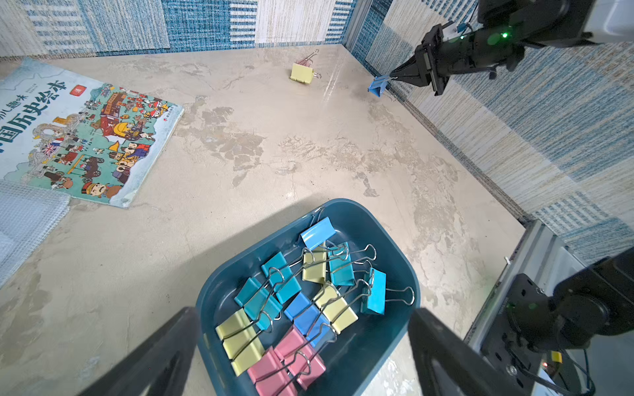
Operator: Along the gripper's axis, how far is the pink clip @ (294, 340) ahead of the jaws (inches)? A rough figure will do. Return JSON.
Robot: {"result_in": 3}
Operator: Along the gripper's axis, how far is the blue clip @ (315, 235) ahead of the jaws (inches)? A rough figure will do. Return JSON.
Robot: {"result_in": 7}
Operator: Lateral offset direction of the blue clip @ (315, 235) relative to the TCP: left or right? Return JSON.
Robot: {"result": "right"}
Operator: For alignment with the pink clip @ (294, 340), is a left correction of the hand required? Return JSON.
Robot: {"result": true}
